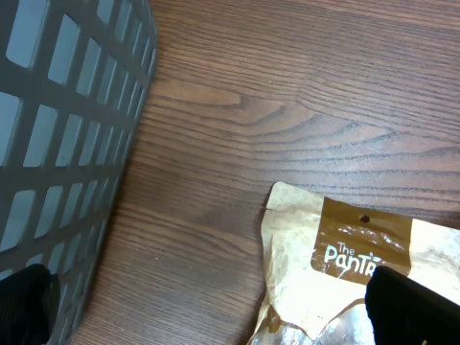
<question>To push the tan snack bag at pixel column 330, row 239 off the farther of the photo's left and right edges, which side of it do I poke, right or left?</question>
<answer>right</answer>
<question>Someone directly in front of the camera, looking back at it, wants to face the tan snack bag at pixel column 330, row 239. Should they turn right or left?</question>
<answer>left</answer>
